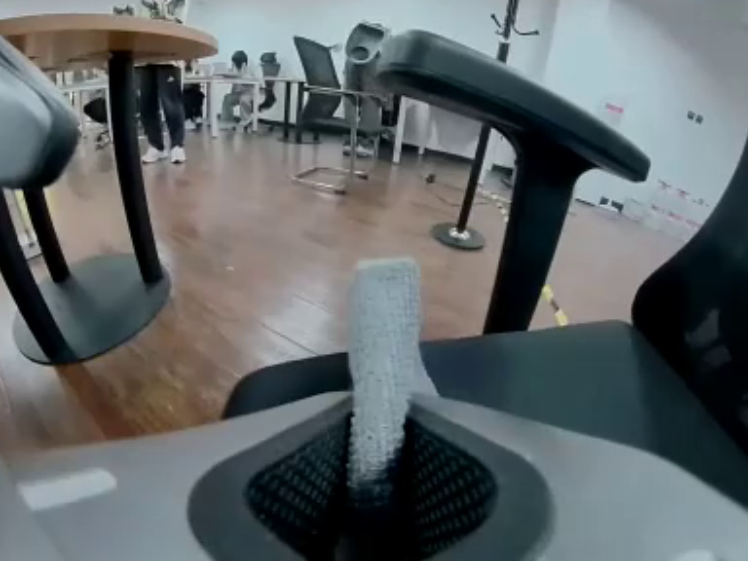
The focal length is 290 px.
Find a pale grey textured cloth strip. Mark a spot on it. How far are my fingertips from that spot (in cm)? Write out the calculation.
Where the fingertips would meet: at (365, 383), depth: about 10.7 cm
Pale grey textured cloth strip: at (386, 369), depth: about 8.6 cm
Forward = object depth - fingertip depth = 8.6 - 10.7 = -2.1 cm
Right of the fingertips: about 0.8 cm
Down from the fingertips: about -1.5 cm
Distance = sqrt(forward^2 + right^2 + down^2) = sqrt((-2.1)^2 + 0.8^2 + (-1.5)^2) = 2.7 cm
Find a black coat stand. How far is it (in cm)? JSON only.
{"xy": [452, 234], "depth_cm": 152.4}
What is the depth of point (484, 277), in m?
1.224
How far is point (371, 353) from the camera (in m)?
0.089
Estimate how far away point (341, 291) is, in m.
1.015
